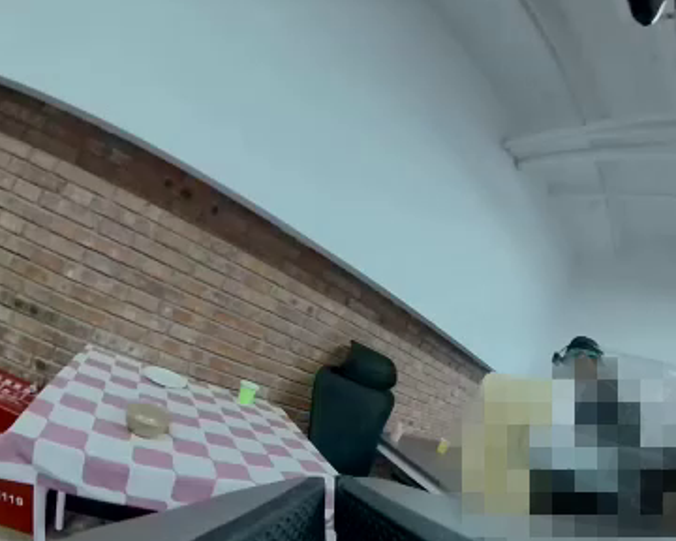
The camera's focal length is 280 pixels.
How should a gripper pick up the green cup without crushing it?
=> Close gently around its sides and keep it level while lifting.
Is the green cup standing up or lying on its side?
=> It is standing upright on the table.
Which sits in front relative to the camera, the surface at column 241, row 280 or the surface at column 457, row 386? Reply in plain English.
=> I'd say the surface at column 241, row 280.
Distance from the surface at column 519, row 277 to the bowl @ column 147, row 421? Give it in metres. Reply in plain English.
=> I'd say 2.48 m.
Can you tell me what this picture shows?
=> A tilted view of a room with a brick and white wall, a table with a checkered cloth holding a bowl, a plate and a green cup, a dark high-backed chair, and a pixelated area on the right.
